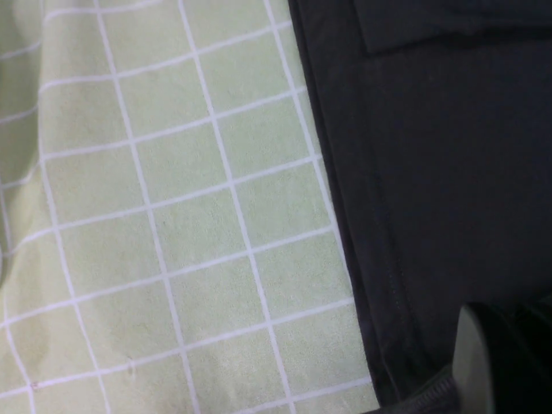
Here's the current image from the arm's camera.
Question: does the point at x=455, y=107 exceed 40 centimetres in distance from the camera
Answer: No.

Question: Depth comparison between the point at x=118, y=27 and the point at x=398, y=94: which is farther?
Answer: point at x=118, y=27

Question: How far away does the point at x=416, y=166 sit from the point where this was shot in cm?
Answer: 27.0

Question: From this vantage point, how far off is the point at x=343, y=160 in cm?
Answer: 27.7

Question: Measure the point at x=416, y=166 to the point at x=398, y=94, straight line. Give it in cm.
Answer: 4.0

Question: From the camera, how far is the point at x=307, y=246 in cm?
Answer: 27.7

